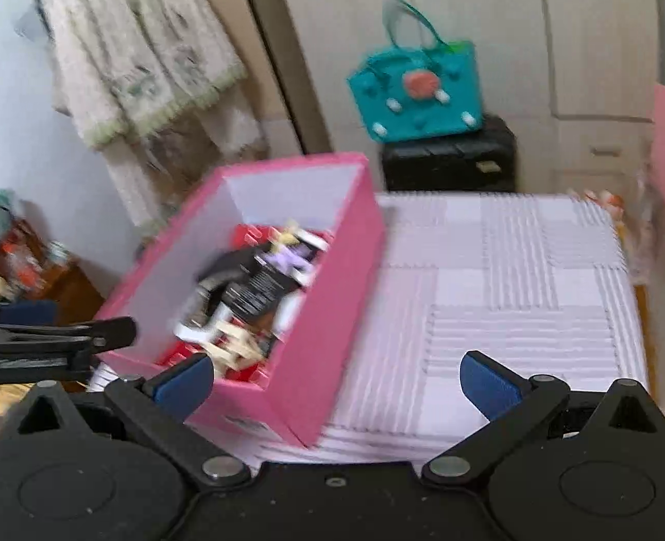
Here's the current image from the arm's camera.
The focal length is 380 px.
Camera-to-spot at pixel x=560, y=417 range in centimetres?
7.4 cm

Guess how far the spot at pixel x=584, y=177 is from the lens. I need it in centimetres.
101.6 cm

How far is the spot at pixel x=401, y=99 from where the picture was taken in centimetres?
87.7 cm

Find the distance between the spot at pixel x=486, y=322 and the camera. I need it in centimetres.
34.7 cm

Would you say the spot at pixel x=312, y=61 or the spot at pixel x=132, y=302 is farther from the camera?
the spot at pixel x=312, y=61

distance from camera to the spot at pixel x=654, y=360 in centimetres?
82.4 cm

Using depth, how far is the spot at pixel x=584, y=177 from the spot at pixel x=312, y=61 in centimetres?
93.4 cm

